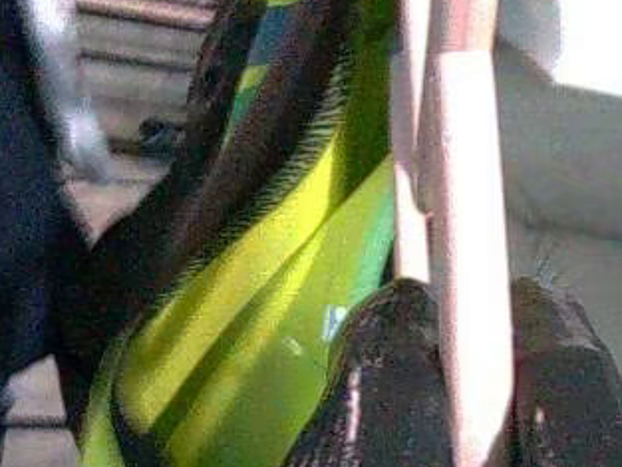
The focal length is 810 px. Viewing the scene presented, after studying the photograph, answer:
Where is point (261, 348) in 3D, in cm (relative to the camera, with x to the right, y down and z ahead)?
(-0.8, 1.9, 13.3)

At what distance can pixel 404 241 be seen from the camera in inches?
4.31

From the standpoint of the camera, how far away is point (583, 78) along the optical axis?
0.89 m

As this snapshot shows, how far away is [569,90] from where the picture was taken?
0.89 m

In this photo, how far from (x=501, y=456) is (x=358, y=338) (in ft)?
0.06

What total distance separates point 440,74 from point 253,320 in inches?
2.63

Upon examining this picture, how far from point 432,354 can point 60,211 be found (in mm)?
405

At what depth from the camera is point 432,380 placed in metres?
0.07

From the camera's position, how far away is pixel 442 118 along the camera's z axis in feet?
0.25

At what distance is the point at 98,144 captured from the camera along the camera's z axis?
46.1cm

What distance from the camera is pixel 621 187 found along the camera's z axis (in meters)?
0.88

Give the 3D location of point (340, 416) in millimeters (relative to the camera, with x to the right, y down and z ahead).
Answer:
(2, 15, 66)

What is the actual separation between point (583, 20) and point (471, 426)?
876 millimetres

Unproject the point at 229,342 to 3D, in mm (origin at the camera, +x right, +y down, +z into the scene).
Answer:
(-14, 18, 135)

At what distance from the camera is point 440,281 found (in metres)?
0.07

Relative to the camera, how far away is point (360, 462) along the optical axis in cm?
6.2
